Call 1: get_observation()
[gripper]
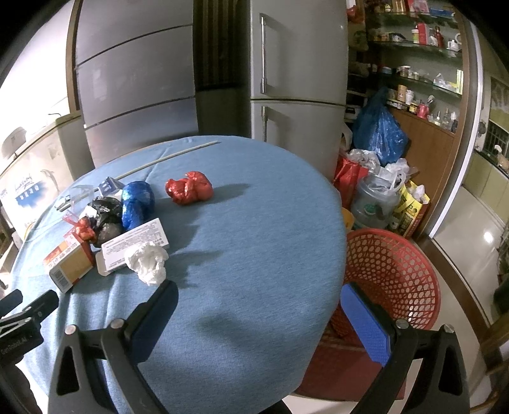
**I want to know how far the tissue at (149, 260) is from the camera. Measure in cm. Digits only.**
21.0

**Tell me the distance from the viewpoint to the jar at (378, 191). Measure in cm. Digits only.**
87.6

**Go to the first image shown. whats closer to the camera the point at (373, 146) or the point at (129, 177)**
point at (129, 177)

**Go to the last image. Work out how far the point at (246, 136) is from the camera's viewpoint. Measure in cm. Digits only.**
98.0

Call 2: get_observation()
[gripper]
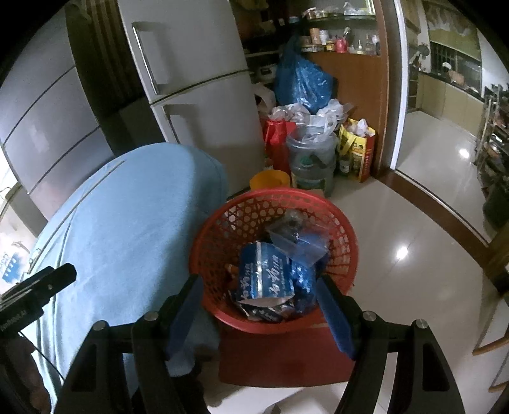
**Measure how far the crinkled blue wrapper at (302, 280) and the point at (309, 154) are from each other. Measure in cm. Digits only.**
74.7

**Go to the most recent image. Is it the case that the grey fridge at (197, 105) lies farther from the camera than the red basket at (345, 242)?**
yes

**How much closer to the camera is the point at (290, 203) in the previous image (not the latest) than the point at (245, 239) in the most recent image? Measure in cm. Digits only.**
5.1

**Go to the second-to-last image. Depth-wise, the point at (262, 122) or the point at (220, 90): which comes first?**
point at (262, 122)

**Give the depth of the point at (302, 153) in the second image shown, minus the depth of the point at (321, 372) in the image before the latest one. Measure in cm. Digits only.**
60.8

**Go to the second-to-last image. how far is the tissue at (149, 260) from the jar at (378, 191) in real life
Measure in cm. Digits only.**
103.8

